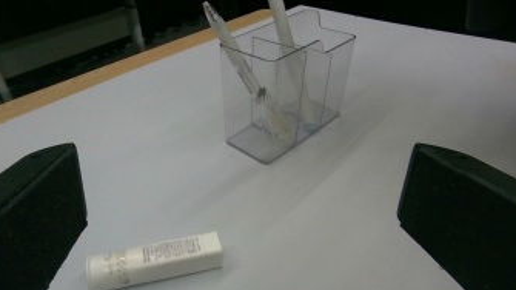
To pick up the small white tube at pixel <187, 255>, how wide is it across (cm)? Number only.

2.3

